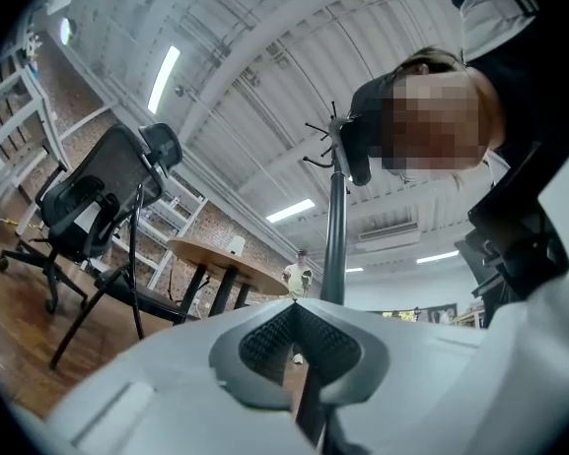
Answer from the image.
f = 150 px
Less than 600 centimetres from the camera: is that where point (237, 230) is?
yes
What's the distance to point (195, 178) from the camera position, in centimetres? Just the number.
297
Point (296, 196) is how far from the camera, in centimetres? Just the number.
329
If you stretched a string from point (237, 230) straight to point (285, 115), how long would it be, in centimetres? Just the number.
272
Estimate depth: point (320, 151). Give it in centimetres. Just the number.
227
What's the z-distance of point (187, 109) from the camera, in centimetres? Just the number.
205
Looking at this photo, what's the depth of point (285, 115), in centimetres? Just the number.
195
